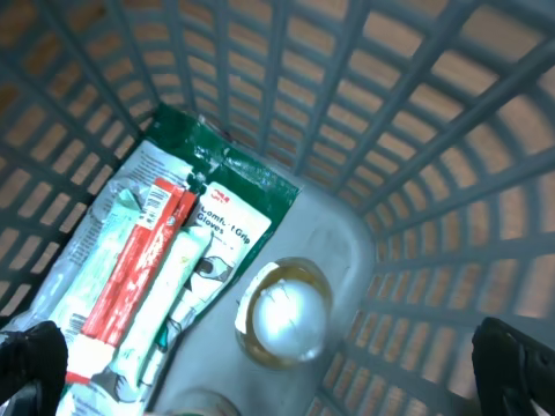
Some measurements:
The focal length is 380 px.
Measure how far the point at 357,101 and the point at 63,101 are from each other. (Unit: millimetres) 176 millimetres.
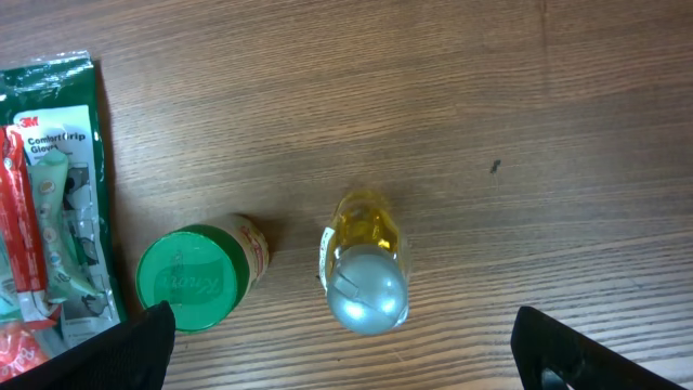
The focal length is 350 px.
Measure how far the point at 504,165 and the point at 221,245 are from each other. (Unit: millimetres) 226 millimetres.
